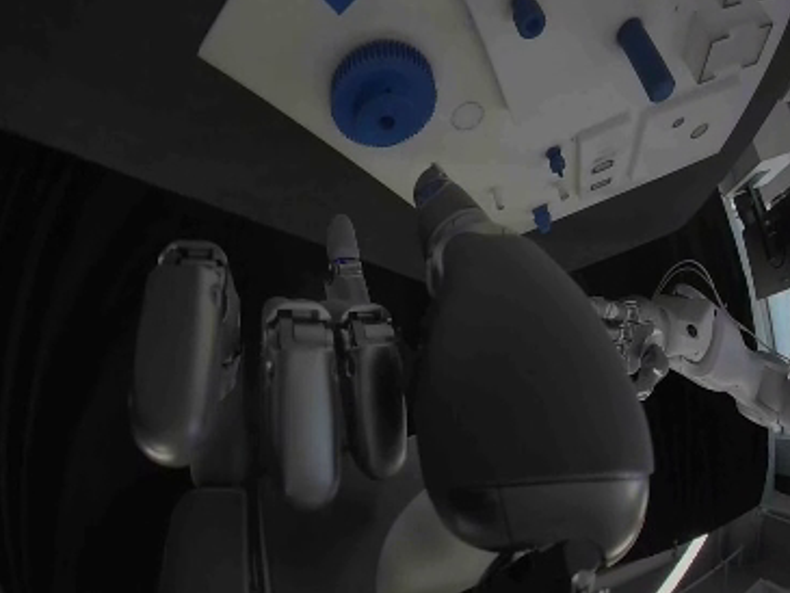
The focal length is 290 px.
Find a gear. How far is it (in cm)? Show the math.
Position in the image: (384, 91)
Endpoints: (383, 40), (383, 148)
Size in the image = 148 - 40 = 108 px
Real size ≈ 5.0 cm
Depth = focal length × real size / size in the image = 290 × 5.0 / 108 = 13.4 cm
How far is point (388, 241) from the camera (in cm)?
34.7
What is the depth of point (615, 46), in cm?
12.2
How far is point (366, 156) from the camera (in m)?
0.206
